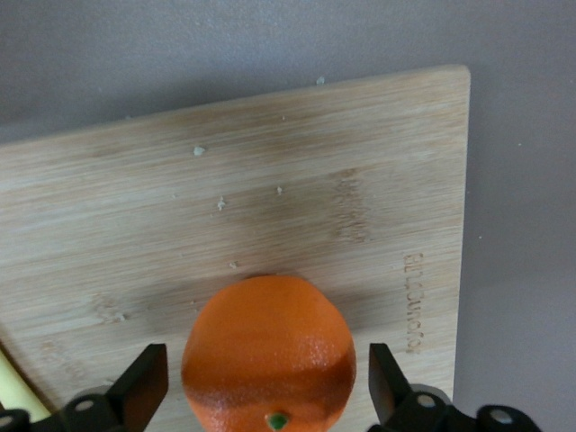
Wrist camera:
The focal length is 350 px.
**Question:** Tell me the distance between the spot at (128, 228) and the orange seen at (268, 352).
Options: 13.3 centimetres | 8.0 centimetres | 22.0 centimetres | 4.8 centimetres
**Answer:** 8.0 centimetres

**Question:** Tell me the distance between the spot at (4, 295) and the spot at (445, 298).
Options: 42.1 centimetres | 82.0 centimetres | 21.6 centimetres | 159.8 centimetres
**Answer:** 21.6 centimetres

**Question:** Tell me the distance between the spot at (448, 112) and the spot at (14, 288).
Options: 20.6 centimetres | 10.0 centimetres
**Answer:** 20.6 centimetres

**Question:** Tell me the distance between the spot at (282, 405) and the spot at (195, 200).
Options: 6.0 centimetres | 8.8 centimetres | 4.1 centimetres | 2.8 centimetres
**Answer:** 8.8 centimetres

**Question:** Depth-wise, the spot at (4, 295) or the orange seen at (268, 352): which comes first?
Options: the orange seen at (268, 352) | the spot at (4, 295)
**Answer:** the orange seen at (268, 352)

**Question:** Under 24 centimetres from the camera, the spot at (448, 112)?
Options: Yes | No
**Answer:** Yes

